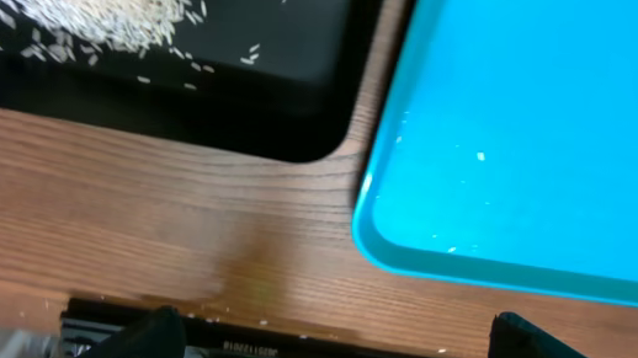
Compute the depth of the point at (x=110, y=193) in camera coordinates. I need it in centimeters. 27.3 cm
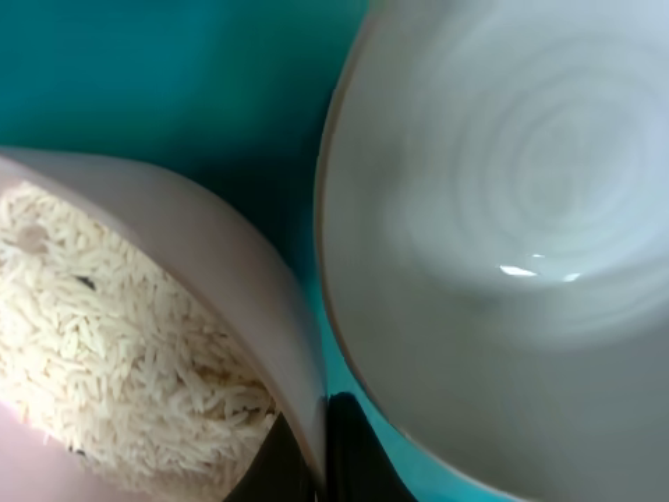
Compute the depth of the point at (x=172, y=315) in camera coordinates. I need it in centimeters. 11.1 cm
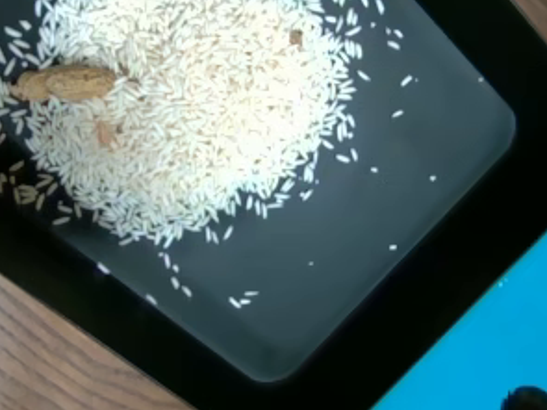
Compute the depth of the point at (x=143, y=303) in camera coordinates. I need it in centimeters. 25.3 cm
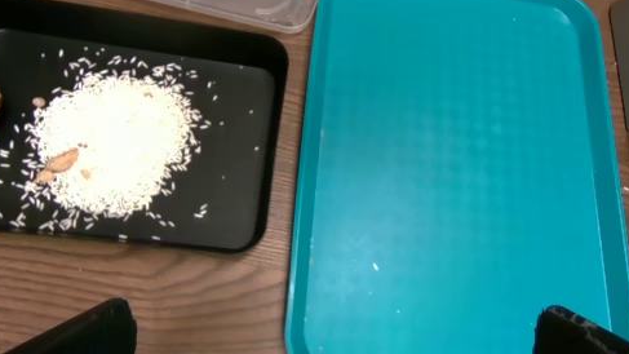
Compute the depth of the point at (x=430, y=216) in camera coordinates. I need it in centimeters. 36.5 cm
